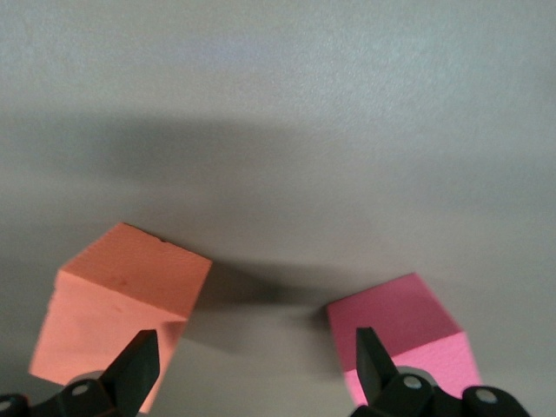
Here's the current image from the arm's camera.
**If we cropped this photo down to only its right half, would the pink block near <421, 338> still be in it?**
yes

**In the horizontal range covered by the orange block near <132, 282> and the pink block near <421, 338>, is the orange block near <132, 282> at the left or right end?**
left

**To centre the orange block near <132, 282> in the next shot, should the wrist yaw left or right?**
left

